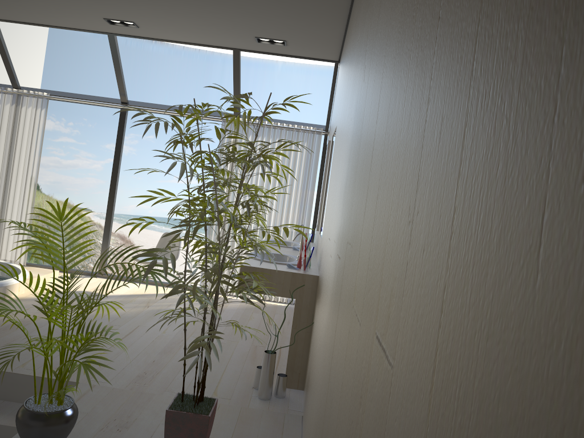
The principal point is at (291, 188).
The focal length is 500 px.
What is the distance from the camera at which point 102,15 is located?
4.84m

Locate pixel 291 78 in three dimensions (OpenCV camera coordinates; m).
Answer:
(-0.01, -3.56, 16.32)

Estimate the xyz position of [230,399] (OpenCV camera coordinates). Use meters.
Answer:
(-0.37, 1.29, 3.09)

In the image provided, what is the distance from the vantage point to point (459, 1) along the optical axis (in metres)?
0.56

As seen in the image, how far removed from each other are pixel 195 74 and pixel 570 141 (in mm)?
16696

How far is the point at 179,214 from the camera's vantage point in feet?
7.19

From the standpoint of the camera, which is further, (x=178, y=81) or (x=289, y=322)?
(x=178, y=81)

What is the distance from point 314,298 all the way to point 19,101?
4.67m

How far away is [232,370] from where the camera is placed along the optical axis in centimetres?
358

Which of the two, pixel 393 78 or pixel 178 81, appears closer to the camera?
pixel 393 78

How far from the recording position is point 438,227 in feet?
1.72

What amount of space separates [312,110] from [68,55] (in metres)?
7.45

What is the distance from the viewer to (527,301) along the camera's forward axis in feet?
0.99

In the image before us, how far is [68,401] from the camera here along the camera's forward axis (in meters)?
2.33

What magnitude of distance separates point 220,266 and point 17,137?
15.7ft

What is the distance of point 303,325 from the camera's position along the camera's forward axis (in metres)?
3.39

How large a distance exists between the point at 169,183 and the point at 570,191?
16.4 m

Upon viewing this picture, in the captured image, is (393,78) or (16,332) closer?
(393,78)

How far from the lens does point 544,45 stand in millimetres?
325

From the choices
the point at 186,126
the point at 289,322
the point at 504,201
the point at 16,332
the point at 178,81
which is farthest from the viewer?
the point at 178,81

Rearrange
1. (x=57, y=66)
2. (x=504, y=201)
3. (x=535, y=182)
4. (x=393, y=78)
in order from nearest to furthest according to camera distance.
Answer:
(x=535, y=182) → (x=504, y=201) → (x=393, y=78) → (x=57, y=66)

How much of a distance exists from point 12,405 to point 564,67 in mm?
3535

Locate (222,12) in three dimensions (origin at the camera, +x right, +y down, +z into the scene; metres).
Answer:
(-0.60, -1.51, 4.31)
